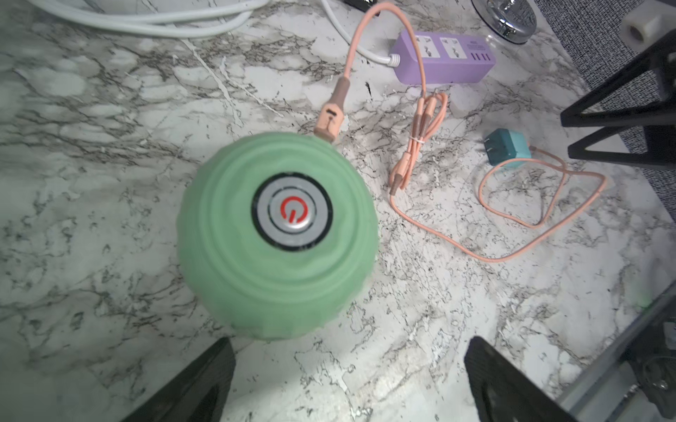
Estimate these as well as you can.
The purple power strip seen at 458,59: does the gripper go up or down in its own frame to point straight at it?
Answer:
up
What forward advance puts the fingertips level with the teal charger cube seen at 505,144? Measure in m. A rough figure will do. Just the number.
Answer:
0.23
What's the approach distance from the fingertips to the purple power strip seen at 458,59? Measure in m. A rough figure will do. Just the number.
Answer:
0.29
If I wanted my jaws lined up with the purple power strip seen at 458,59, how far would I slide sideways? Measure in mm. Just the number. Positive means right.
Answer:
145
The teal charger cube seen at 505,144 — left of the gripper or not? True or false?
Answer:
False.
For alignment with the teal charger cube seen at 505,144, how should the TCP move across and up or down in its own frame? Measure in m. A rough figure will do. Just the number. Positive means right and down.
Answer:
(0.20, -0.03)
